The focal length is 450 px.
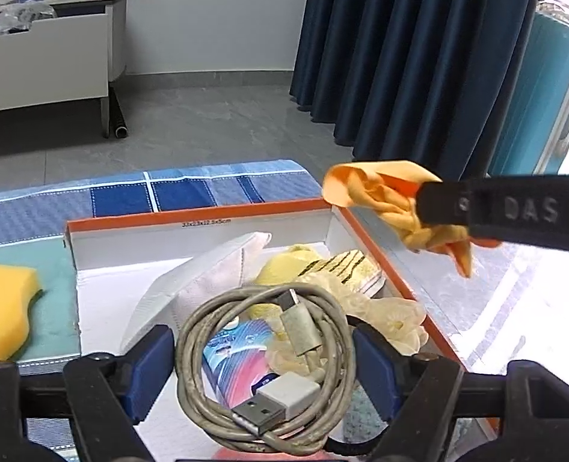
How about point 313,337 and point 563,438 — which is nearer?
point 563,438

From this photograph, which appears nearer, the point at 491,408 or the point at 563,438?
the point at 563,438

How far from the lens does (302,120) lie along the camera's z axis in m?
1.602

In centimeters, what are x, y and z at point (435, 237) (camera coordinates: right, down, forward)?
(6.9, 0.3, 19.8)

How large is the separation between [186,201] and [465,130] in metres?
0.789

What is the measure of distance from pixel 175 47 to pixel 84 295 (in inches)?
58.10

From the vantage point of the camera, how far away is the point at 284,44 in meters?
1.715

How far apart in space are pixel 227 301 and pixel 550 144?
1.343 meters

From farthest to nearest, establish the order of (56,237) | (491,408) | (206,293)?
(56,237) → (206,293) → (491,408)

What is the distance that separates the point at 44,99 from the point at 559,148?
4.941 feet

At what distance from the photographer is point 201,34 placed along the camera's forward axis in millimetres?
1570

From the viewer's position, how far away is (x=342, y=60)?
1.446m

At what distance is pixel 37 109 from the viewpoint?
1.381 m

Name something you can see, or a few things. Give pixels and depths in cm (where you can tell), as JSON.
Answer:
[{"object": "coiled grey USB cable", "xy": [265, 363]}, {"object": "box", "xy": [199, 218], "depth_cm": 35.5}, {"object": "white mask", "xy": [193, 285], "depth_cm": 25.0}]

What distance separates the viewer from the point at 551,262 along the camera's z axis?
3.835 feet

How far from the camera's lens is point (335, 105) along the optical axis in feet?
5.098

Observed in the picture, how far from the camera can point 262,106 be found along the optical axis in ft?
5.409

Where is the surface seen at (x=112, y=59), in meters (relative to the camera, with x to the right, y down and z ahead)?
(-0.473, -0.479, 1.121)
